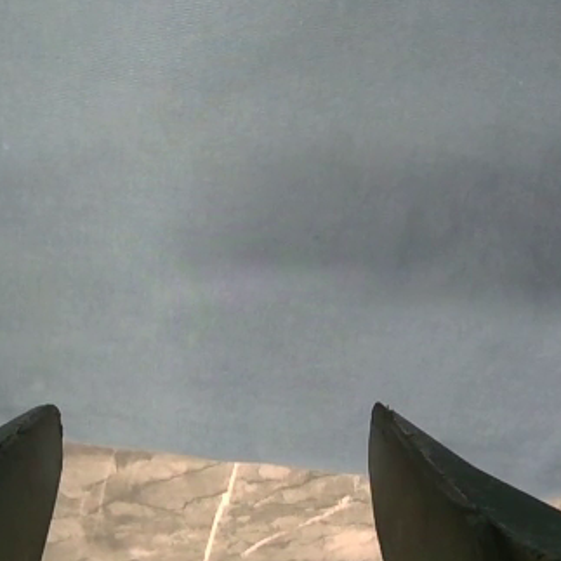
**Say how far the tool tip is from the cloth located at (212, 191). Give it in inches.**
roughly 3 inches

